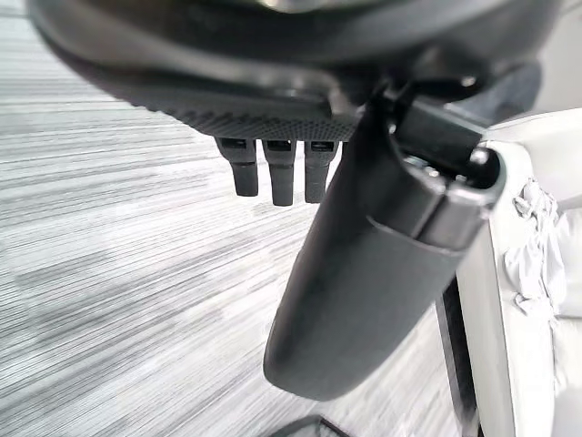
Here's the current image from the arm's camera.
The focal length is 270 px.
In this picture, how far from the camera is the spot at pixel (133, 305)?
58.7 centimeters

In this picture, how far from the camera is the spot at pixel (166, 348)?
62.6 centimeters

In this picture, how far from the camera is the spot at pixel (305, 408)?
87.2 centimeters

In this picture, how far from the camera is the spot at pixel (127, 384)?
57.1 centimeters

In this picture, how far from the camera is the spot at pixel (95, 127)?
57.8 centimeters

